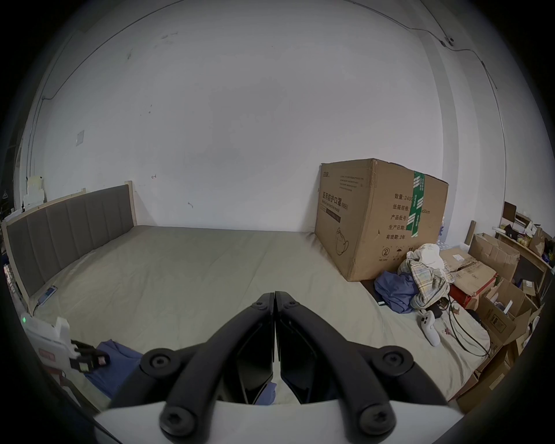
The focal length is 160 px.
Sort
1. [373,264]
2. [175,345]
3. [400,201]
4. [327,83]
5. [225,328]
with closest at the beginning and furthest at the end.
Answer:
[225,328] < [175,345] < [400,201] < [373,264] < [327,83]

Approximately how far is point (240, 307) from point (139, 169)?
1.324 m

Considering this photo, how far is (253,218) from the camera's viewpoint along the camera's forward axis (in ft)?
3.805

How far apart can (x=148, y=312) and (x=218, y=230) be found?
2.550ft

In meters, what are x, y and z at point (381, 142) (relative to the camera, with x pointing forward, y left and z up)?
(1.023, -0.814, 0.631)

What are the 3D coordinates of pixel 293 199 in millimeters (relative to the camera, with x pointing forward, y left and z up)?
(1137, -109, 159)

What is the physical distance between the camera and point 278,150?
1.029m

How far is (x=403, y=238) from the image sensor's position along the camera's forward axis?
0.572 meters

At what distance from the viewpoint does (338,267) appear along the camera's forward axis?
28.79 inches

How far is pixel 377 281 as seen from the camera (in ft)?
1.887

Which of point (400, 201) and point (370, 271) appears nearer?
point (400, 201)

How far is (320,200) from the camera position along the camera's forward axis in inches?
42.92

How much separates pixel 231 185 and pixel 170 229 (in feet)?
1.874

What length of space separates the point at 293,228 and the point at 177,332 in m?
0.989

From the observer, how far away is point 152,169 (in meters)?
0.994

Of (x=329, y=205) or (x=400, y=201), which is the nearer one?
(x=400, y=201)

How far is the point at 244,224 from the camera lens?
116.9 cm

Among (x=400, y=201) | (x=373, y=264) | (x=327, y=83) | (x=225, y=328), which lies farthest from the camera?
(x=327, y=83)

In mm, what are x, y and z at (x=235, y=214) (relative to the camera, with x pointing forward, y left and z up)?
(1141, 297, 61)

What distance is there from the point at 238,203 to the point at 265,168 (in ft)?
1.001

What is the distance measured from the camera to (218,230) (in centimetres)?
109.3

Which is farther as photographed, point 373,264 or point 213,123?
point 213,123

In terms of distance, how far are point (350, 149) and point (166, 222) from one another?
1.516 m
